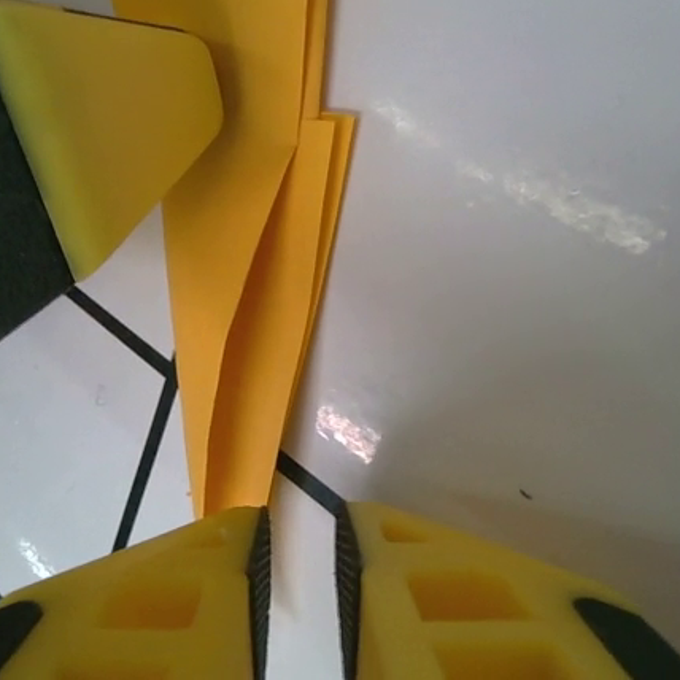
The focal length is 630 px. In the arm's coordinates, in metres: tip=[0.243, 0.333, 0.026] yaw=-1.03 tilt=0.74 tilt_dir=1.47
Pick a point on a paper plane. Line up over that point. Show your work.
Paper plane: at (251, 283)
Spot straight below the gripper: (356, 506)
Gap right in the image ~ -0.017 m
Gap up in the image ~ 0.037 m
Image right, in the arm's axes = (cos(yaw), sin(yaw)) = (cos(-1.03), sin(-1.03)) = (0.515, -0.857)
Image up, in the arm's axes = (-sin(yaw), cos(yaw)) = (0.857, 0.515)
Move = gap right * image right + gap up * image up = -0.017 * (0.515, -0.857) + 0.037 * (0.857, 0.515) = (0.023, 0.034) m
Goal = tip + move = (0.243, 0.333) + (0.023, 0.034) = (0.266, 0.367) m
Distance to move = sqrt(0.023**2 + 0.034**2) = 0.041 m
Lined up to begin with (within 0.02 m)? 0.041 >= 0.02, so no
